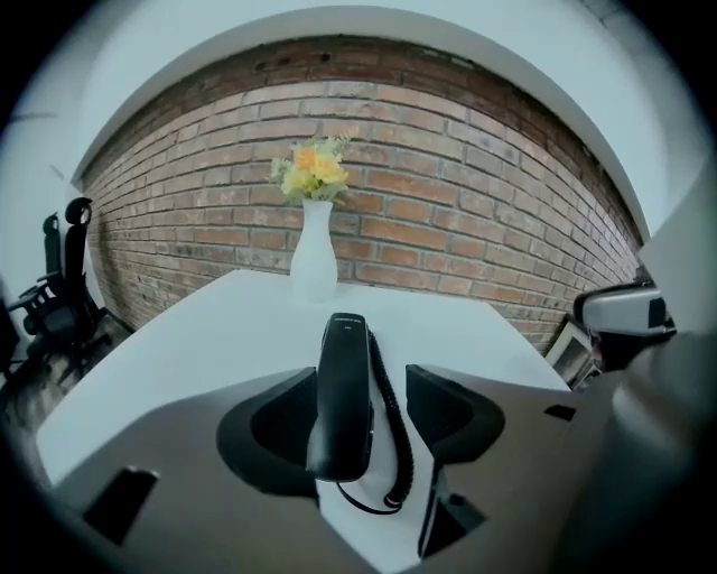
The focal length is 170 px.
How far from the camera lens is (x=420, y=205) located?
0.38 meters

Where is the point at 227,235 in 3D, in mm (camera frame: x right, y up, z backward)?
(-387, 149, -414)

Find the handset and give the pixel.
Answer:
[342,392]

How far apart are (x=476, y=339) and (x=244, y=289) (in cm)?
51.9

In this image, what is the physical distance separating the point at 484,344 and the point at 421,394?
0.31m

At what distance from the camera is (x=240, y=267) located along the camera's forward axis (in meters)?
0.45

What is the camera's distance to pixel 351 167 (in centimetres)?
34.7

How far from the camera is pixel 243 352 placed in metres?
0.20

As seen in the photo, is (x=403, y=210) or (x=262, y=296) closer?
(x=262, y=296)

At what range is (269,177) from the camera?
355 millimetres

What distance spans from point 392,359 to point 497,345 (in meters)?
0.24

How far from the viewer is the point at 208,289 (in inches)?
12.64

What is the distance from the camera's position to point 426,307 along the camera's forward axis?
1.290 ft

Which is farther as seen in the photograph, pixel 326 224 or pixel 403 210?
pixel 403 210

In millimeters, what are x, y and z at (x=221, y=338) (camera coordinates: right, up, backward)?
(-212, -80, -212)

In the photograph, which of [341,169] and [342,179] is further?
[342,179]

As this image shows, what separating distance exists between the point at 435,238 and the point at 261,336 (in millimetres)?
435

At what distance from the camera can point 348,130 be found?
31.1cm
